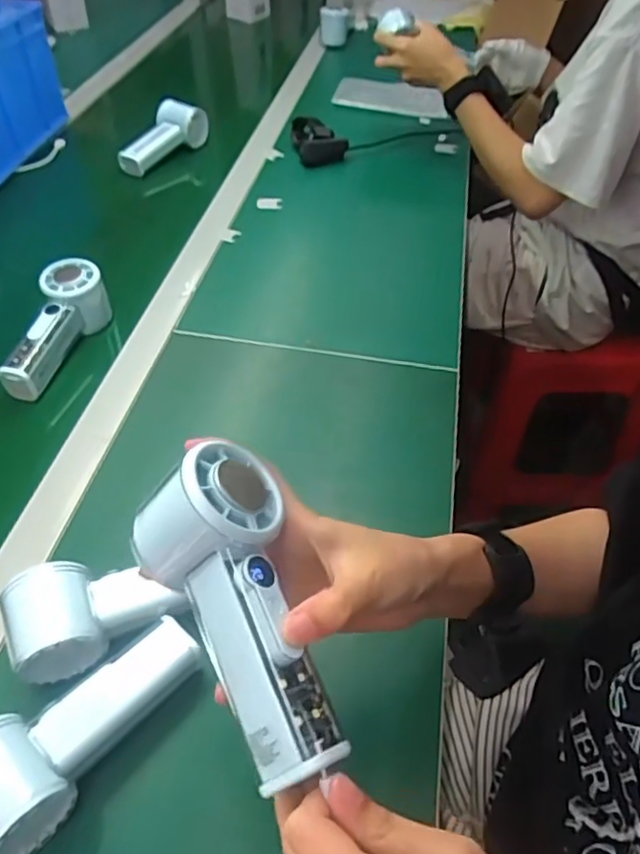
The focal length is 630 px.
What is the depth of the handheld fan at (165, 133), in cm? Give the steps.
Endpoints: (196, 106), (136, 177)
Real size ≈ 13.7 cm
Size in the image = √((196 − 136)² + (177 − 106)²) = 93 px
Depth = focal length × real size ÷ size in the image = 630 × 13.7 ÷ 93 = 92.8 cm
